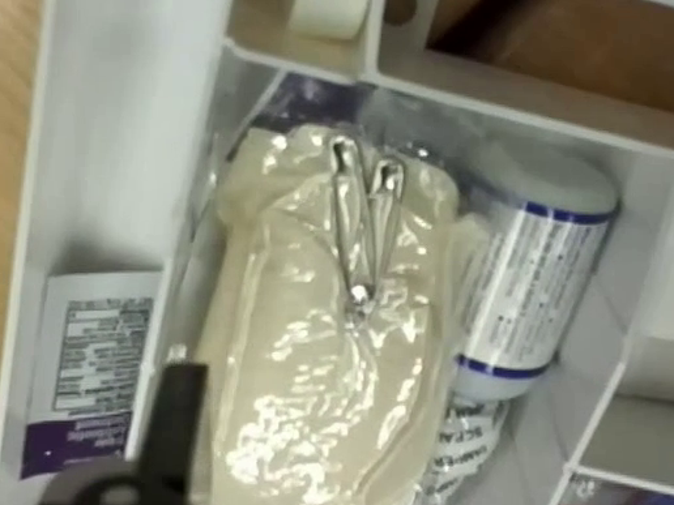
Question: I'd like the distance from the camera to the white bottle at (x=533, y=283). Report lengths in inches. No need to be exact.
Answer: Seen from the camera, the white bottle at (x=533, y=283) lies at a depth of 8 in.

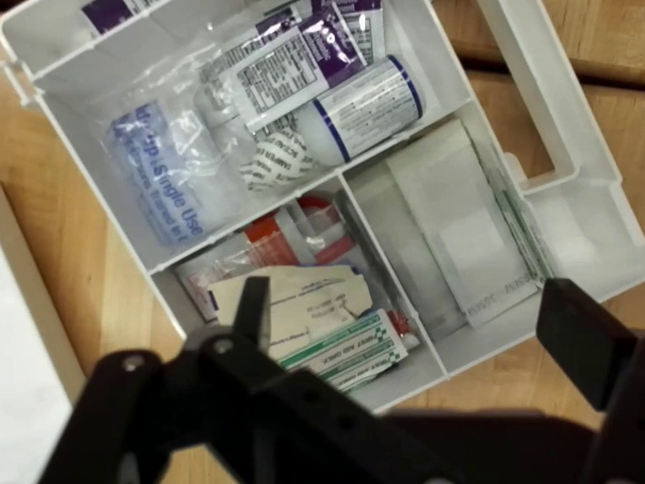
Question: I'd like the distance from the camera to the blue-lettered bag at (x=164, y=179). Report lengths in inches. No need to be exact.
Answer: Seen from the camera, the blue-lettered bag at (x=164, y=179) lies at a depth of 9 in.

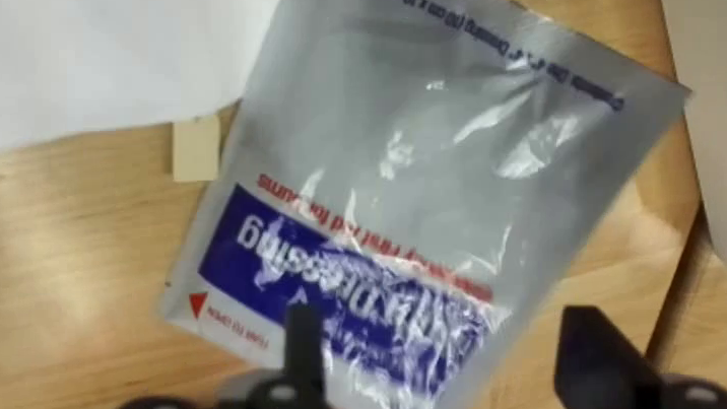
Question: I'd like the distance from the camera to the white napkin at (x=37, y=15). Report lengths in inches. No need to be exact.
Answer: Seen from the camera, the white napkin at (x=37, y=15) lies at a depth of 7 in.

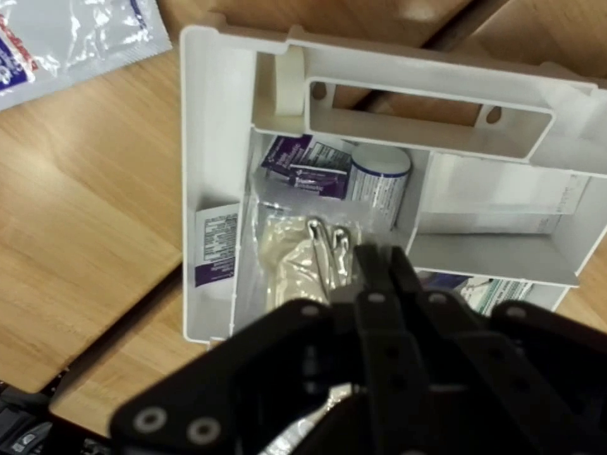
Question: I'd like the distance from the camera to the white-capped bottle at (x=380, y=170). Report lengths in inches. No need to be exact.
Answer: Seen from the camera, the white-capped bottle at (x=380, y=170) lies at a depth of 9 in.

